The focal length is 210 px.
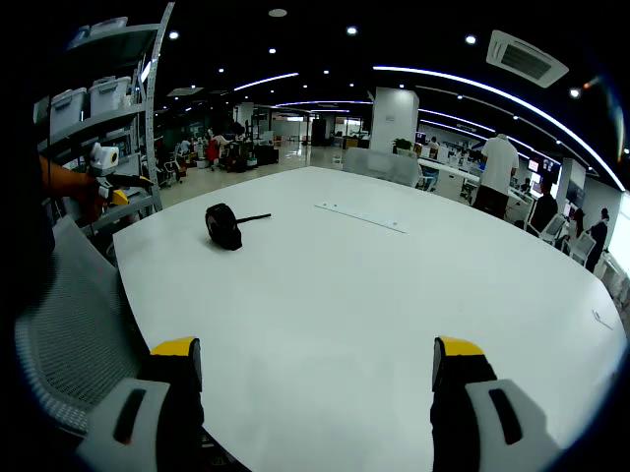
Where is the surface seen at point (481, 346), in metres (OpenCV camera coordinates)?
(0.257, 0.162, 0.218)

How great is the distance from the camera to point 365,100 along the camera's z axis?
5090 millimetres

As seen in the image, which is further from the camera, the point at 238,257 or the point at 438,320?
the point at 238,257

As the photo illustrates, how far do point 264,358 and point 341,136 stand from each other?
6.409 metres

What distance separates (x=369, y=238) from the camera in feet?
1.626

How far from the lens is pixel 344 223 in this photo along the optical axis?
1.825ft

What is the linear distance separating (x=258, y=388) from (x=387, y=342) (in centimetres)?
17.4

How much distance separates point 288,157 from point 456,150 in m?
4.964

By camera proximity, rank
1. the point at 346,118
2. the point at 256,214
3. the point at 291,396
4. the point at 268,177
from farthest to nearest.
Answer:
the point at 346,118
the point at 268,177
the point at 256,214
the point at 291,396

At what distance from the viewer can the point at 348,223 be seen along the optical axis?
0.558 meters

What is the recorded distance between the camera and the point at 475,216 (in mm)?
736

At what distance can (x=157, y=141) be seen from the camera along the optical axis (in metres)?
3.314

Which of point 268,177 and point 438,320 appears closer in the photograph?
point 438,320

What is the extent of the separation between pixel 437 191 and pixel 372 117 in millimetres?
3688

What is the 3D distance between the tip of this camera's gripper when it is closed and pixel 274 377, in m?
0.130

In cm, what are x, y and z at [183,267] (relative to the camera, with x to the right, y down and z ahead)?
(-26.6, 5.0, 35.2)

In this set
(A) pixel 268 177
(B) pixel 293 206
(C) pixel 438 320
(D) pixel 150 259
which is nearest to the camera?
(C) pixel 438 320

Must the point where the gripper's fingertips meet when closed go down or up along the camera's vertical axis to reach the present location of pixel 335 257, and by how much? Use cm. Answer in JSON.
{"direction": "up", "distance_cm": 3.3}

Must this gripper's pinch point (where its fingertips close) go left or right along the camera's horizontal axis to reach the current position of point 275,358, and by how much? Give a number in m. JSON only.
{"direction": "left", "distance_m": 0.055}

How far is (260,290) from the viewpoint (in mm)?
323

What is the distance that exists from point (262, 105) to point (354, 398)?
7239 millimetres

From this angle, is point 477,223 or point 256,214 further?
point 477,223

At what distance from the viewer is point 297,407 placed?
0.553 feet

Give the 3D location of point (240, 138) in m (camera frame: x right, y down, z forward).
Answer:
(-1.996, -2.739, 4.691)

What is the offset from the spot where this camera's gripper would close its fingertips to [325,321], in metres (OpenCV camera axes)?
(0.008, 0.049, 0.154)

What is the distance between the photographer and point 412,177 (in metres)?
1.037

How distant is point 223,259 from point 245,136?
586.3cm
